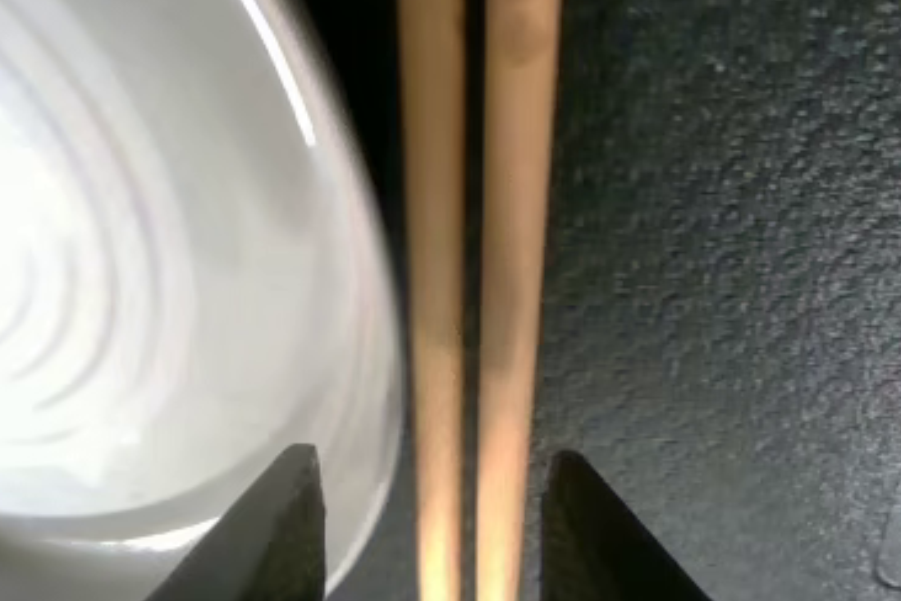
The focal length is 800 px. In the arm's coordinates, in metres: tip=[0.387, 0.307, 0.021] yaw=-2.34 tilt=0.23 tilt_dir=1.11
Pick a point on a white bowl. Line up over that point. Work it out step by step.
White bowl: at (18, 291)
Spot straight below the gripper: (452, 371)
Offset right in the image ≈ -0.073 m
Offset up in the image ≈ -0.001 m
Image right, in the arm's axes = (cos(yaw), sin(yaw)) = (cos(-2.34), sin(-2.34)) = (-0.696, -0.718)
Image up, in the arm's axes = (-sin(yaw), cos(yaw)) = (0.718, -0.696)
Move = offset right × image right + offset up × image up = -0.073 × (-0.696, -0.718) + (-0.001) × (0.718, -0.696) = (0.050, 0.053) m
Target = tip + move = (0.387, 0.307) + (0.050, 0.053) = (0.437, 0.360) m
Distance to move = √(0.050² + 0.053²) = 0.073 m
Lined up before moving (within 0.02 m)? 0.073 ≥ 0.02, so no
